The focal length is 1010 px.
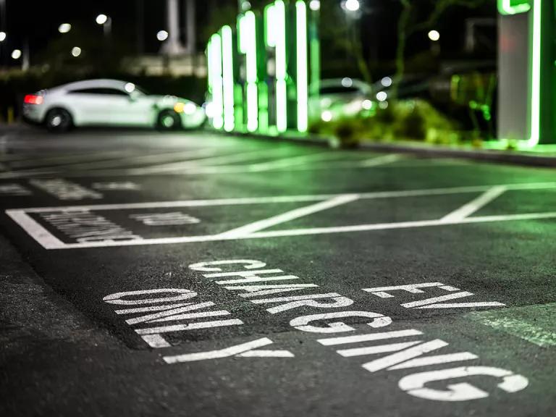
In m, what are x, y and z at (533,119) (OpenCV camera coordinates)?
(4.70, -1.65, 18.52)

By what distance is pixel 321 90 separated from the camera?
35281 mm

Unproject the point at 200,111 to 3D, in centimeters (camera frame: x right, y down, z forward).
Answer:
(-255, -322, 3322)

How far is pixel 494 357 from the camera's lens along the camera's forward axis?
4684mm

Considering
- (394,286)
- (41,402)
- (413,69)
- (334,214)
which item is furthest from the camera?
(413,69)

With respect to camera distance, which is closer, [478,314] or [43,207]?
[478,314]

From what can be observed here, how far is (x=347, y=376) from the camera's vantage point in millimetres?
4398

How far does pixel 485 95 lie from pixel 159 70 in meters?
52.1

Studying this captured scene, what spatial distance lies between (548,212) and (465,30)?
201 ft

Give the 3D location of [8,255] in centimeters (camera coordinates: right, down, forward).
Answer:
(-214, 37, 799)

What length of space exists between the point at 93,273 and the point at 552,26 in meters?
13.3

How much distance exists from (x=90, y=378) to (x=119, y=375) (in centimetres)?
13

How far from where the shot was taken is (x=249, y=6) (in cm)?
3634

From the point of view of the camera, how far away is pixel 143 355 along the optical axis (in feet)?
15.8

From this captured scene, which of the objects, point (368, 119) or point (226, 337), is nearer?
point (226, 337)

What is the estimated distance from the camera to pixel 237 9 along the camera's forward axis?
2625 inches

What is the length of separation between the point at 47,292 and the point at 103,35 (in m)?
69.3

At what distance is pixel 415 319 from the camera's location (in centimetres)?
554

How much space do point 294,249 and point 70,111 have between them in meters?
25.8

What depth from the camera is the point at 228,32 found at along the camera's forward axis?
112 ft

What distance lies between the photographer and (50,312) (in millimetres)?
5840

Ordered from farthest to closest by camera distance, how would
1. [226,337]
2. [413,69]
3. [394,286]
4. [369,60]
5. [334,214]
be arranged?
[369,60] > [413,69] > [334,214] > [394,286] > [226,337]

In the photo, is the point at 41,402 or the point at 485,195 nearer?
the point at 41,402
